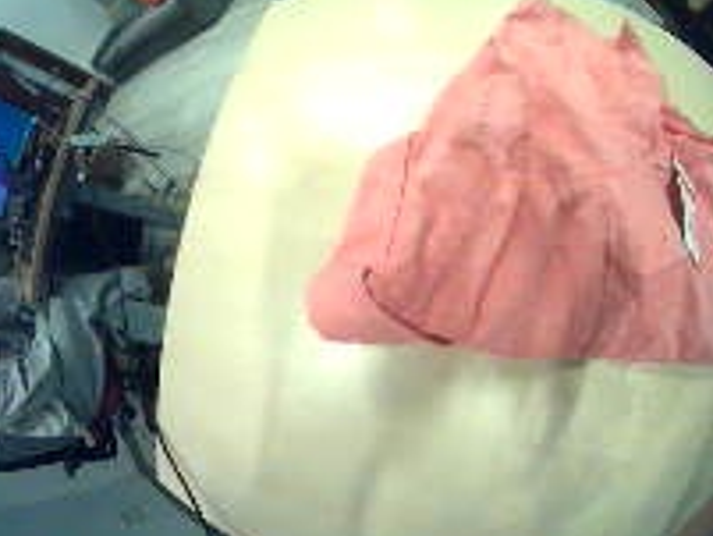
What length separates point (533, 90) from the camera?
12.3 cm

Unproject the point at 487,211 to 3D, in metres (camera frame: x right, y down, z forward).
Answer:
(0.063, -0.027, 0.119)

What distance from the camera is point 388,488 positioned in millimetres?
179

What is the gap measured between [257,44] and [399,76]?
240mm

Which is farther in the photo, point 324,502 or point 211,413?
point 211,413

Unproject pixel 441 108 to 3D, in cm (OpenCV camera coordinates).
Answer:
(5.0, -9.1, 13.5)

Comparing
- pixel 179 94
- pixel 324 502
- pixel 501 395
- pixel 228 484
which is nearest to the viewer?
pixel 501 395

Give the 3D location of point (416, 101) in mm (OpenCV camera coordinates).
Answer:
(57, -148, 211)

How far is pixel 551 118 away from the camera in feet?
0.40

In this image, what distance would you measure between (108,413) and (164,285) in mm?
626

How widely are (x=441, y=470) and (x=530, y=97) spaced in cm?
26.0

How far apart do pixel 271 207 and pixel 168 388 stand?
0.26 meters

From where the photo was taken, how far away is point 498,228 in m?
0.12

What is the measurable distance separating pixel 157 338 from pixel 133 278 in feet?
0.95

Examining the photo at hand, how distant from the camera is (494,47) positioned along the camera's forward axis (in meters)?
0.14

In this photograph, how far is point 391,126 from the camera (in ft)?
0.71

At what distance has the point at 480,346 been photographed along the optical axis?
132 millimetres

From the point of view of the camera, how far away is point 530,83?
12.5cm

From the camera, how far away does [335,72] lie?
0.793 ft

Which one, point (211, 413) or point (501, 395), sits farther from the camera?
point (211, 413)

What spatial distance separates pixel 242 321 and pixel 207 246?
0.316ft

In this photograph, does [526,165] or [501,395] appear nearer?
[526,165]

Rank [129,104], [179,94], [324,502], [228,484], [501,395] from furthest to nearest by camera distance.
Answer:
[129,104] > [179,94] > [228,484] > [324,502] > [501,395]
